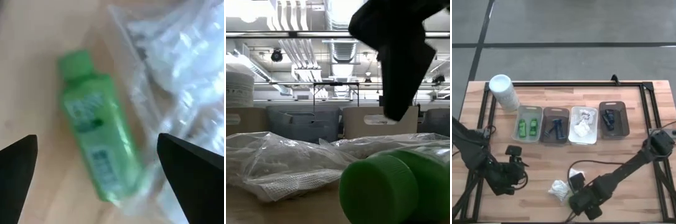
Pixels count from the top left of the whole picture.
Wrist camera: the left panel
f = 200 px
In terms of distance to the camera, which is greater: the surface at (28, 40) or the surface at (7, 173)?
a: the surface at (7, 173)
b: the surface at (28, 40)
b
How long would a straight line from the surface at (97, 179) to the surface at (7, 173) be?
a: 2 inches
b: 3 inches
b
Given 3 inches, is the green bottle seen at (99, 134) nearer the camera than that?
a: No
b: Yes
a
Estimate the camera's range to the surface at (29, 23).
a: 9 inches
b: 5 inches
b
